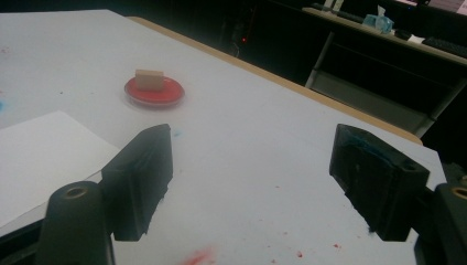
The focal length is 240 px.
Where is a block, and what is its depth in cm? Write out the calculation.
Location: (149, 80)
Opposite edges: (134, 80), (164, 80)
Apparent span = 164 − 134 = 30 px
Physical span ≈ 3.8 cm
Depth = focal length × physical span / apparent span = 240 × 3.8 / 30 = 30.4 cm
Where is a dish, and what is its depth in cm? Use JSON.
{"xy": [170, 94], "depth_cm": 32.8}
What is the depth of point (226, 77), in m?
0.447
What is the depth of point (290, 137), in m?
0.335
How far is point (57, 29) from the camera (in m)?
0.450
